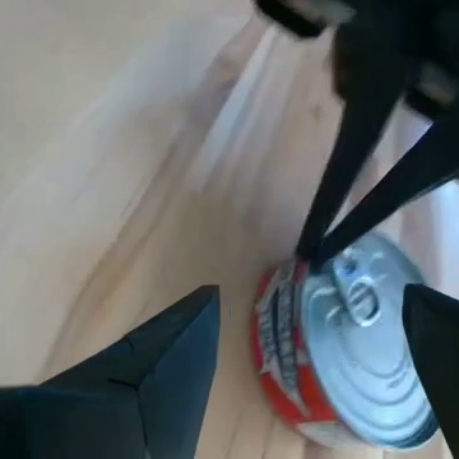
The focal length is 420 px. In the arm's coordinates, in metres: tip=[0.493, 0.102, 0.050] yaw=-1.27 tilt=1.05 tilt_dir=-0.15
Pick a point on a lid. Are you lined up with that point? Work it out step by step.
Lid: pixel (351, 293)
Going straight down, the gripper lands at: (212, 346)
Offset right in the picture ≈ 0.039 m
Offset up in the picture ≈ 0.020 m
Picture right, in the arm's axes = (cos(yaw), sin(yaw)) = (cos(-1.27), sin(-1.27)) = (0.296, -0.955)
Picture up, in the arm's axes = (-sin(yaw), cos(yaw)) = (0.955, 0.296)
Move = offset right * picture right + offset up * picture up = 0.039 * (0.296, -0.955) + 0.020 * (0.955, 0.296) = (0.031, -0.031) m
New position = tip + move = (0.493, 0.102) + (0.031, -0.031) = (0.524, 0.071) m
Length of the move = sqrt(0.031^2 + (-0.031)^2) = 0.044 m
Lined up (within 0.02 m)? 0.044 >= 0.02, so no
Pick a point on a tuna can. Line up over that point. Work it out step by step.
Tuna can: pixel (342, 386)
Going straight down, the gripper lands at: (212, 346)
Offset right in the picture ≈ 0.033 m
Offset up in the picture ≈ -0.014 m
Picture right, in the arm's axes = (cos(yaw), sin(yaw)) = (cos(-1.27), sin(-1.27)) = (0.296, -0.955)
Picture up, in the arm's axes = (-sin(yaw), cos(yaw)) = (0.955, 0.296)
Move = offset right * picture right + offset up * picture up = 0.033 * (0.296, -0.955) + (-0.014) * (0.955, 0.296) = (-0.004, -0.036) m
New position = tip + move = (0.493, 0.102) + (-0.004, -0.036) = (0.489, 0.066) m
Length of the move = sqrt((-0.004)^2 + (-0.036)^2) = 0.036 m
Already lined up (within 0.02 m)? 0.036 >= 0.02, so no
